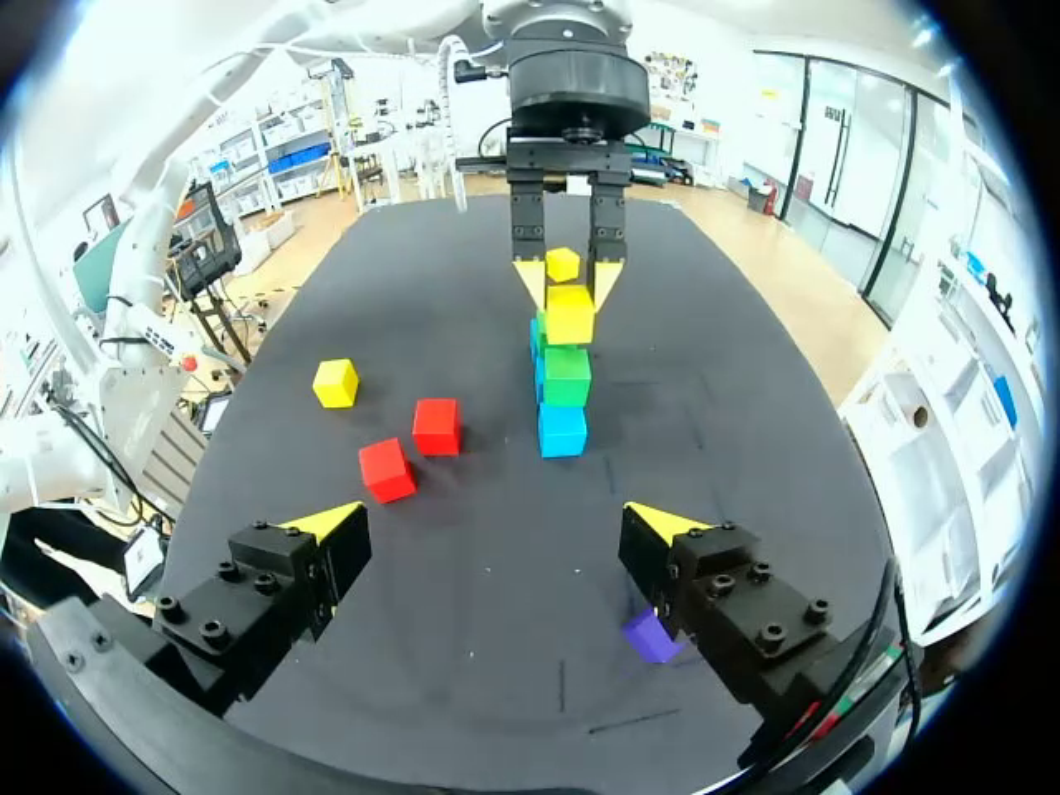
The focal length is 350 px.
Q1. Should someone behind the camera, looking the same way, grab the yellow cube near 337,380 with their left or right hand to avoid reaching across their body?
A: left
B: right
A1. A

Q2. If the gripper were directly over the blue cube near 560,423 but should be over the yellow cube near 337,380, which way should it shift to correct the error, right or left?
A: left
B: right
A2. A

